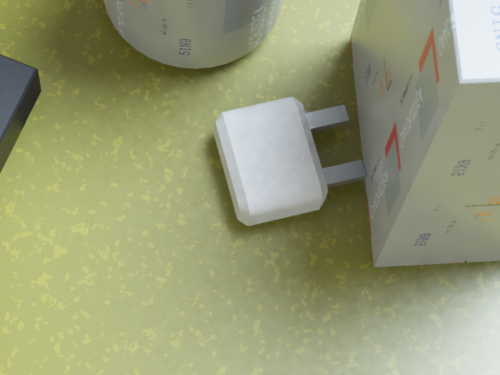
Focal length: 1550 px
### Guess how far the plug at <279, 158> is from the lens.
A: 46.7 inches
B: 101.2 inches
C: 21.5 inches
C

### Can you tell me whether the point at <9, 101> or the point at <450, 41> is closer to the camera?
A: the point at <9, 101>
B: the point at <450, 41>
B

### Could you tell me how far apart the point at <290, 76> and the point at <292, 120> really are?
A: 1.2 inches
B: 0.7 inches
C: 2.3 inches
A

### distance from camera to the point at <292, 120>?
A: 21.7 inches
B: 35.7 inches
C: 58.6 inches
A

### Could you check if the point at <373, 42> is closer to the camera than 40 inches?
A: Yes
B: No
A

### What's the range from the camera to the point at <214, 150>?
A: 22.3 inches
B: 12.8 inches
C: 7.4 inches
A

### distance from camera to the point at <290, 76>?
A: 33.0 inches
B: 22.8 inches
B

